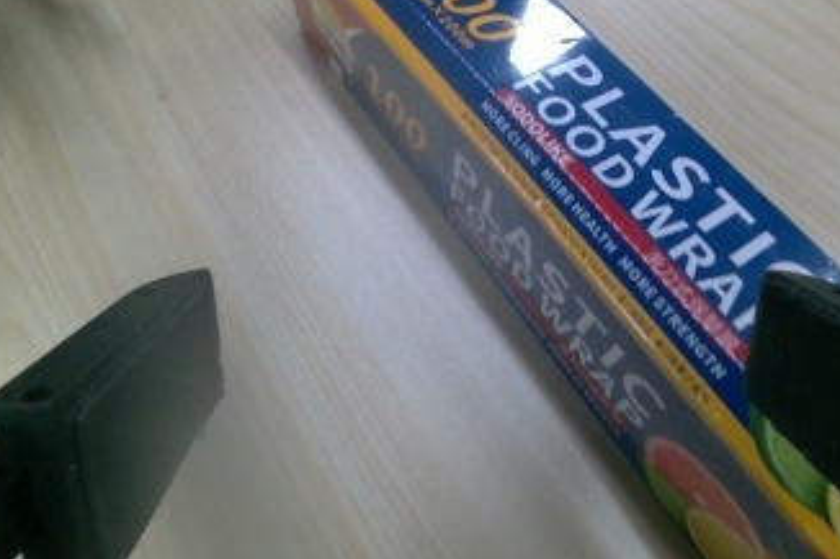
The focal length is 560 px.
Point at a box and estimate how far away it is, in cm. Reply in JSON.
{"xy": [624, 235], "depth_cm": 12.7}
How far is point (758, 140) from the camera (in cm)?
20.3
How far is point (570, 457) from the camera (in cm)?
15.8
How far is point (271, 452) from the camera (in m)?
0.160
